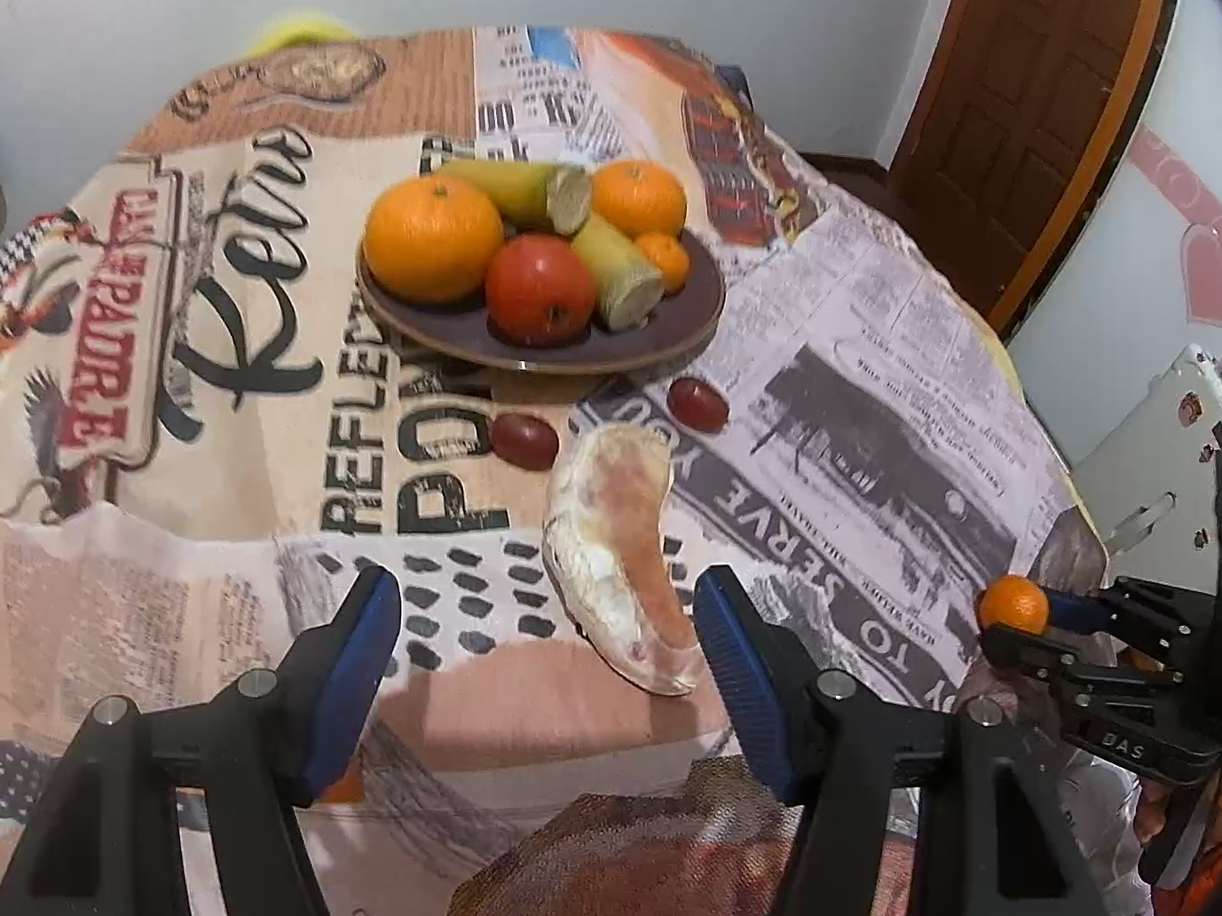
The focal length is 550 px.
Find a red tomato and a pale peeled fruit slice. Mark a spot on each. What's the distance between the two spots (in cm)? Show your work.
Red tomato: pixel (540, 288), depth: about 21.9 cm
Pale peeled fruit slice: pixel (620, 556), depth: about 17.5 cm
Difference across the image: about 10.3 cm
Depth difference = 21.9 - 17.5 = 4.4 cm
Total distance = sqrt(difference across the image^2 + depth difference^2) = sqrt(10.3^2 + 4.4^2) = 11.2 cm
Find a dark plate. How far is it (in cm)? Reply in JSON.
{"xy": [682, 324], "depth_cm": 25.4}
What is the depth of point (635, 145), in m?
0.382
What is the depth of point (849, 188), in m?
1.713
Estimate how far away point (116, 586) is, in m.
0.143
